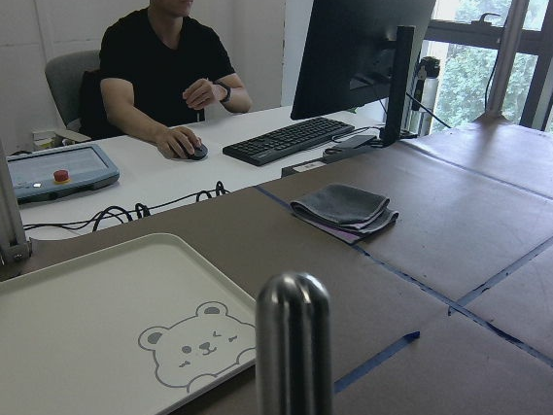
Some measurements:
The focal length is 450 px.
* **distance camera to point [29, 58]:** 221.1 centimeters.
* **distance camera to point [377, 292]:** 53.9 centimeters.
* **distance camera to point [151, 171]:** 110.8 centimeters.
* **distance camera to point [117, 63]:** 145.8 centimeters.
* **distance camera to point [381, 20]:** 108.5 centimeters.
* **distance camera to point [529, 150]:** 101.9 centimeters.
